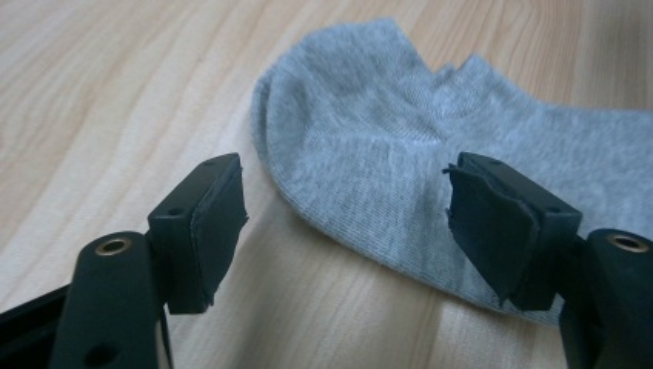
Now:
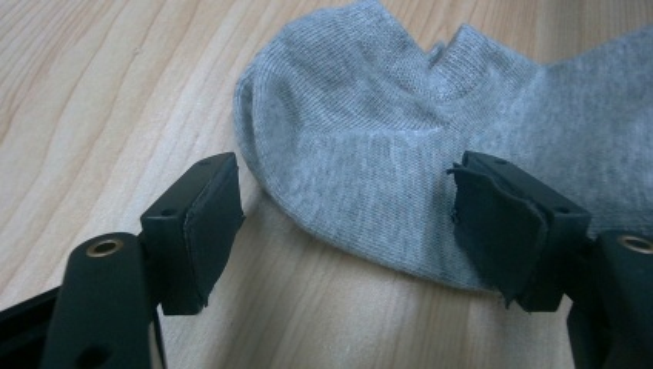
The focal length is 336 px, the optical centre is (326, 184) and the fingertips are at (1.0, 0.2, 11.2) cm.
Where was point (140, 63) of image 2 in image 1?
[204, 70]
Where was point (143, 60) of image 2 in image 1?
[207, 67]
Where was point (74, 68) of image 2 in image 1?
[144, 69]
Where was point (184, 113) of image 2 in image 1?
[242, 119]
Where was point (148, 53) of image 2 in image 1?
[211, 61]
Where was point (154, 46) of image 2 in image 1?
[217, 55]
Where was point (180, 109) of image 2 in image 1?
[239, 116]
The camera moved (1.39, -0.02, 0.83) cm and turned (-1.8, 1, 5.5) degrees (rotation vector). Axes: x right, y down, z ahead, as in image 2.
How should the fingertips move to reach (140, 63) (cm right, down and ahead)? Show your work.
Match in image 1: (204, 70)
Lens distortion: small
With the camera's turn undone = (204, 70) rotated by (1.8, -1, -5.5) degrees = (185, 70)
Parallax in x = 185 - 140 = 45 px
Pixels from centre = 185 - 326 = -141 px
Depth = (focal length * move right - pixels from centre * move ahead) / parallax = (336 * 1.39 - (-141) * 0.83) / 45 = (467.04 - (-117.03)) / 45 = 584.07 / 45 = 13.0 cm
Right of the camera = (x - centre x) * depth / focal length = (140 - 326) * 13.0 / 336 = -7.2 cm
Down from the camera = (y - centre y) * depth / focal length = (63 - 184) * 13.0 / 336 = -4.7 cm
From the fingertips = (right, down, depth) - fingertips = (-7.2, -4.7, 13.0) - (1.0, 0.2, 11.2) = (-8.2, -4.9, 1.8) cm
Between the fingers? no
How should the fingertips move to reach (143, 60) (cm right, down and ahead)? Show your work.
Match in image 1: (207, 67)
Lens distortion: small
With the camera's turn undone = (207, 67) rotated by (1.8, -1, -5.5) degrees = (188, 67)
Parallax in x = 188 - 143 = 45 px
Pixels from centre = 188 - 326 = -138 px
Depth = (focal length * move right - pixels from centre * move ahead) / parallax = (336 * 1.39 - (-138) * 0.83) / 45 = (467.04 - (-114.54)) / 45 = 581.58 / 45 = 12.9 cm
Right of the camera = (x - centre x) * depth / focal length = (143 - 326) * 12.9 / 336 = -7.0 cm
Down from the camera = (y - centre y) * depth / focal length = (60 - 184) * 12.9 / 336 = -4.8 cm
From the fingertips = (right, down, depth) - fingertips = (-7.0, -4.8, 12.9) - (1.0, 0.2, 11.2) = (-8.0, -5.0, 1.7) cm
Between the fingers? no
